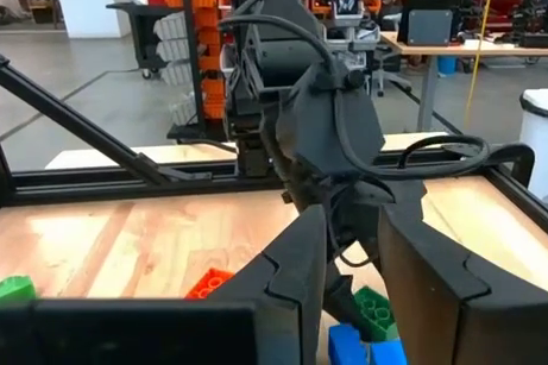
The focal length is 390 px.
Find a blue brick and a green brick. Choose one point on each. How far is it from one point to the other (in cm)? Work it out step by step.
Blue brick: at (344, 340), depth ≈ 31.0 cm
Green brick: at (14, 289), depth ≈ 35.3 cm
Offset in the image plane ≈ 30.4 cm
Depth offset = 35.3 - 31.0 = 4.3 cm
Straight-line distance = sqrt(offset in the image plane^2 + depth offset^2) = sqrt(30.4^2 + 4.3^2) = 30.7 cm
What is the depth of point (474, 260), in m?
0.069
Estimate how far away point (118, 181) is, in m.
0.572
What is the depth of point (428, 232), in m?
0.083
